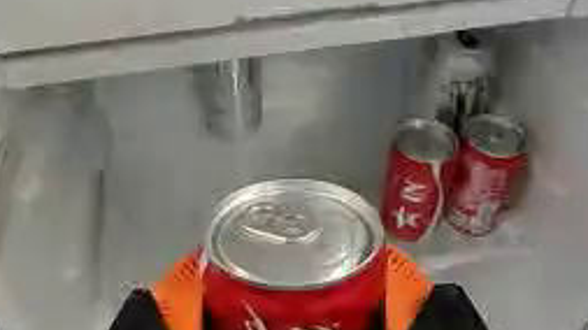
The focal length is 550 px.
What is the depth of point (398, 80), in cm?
68.3
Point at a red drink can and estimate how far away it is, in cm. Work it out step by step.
Location: (491, 152)
Edges: (475, 236), (502, 116)
Apparent span = √((502 − 475)² + (236 − 116)²) = 123 px
Real span ≈ 11.2 cm
Depth = focal length × real span ÷ apparent span = 550 × 11.2 ÷ 123 = 50.1 cm
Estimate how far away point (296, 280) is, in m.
0.143
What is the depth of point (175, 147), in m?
0.671
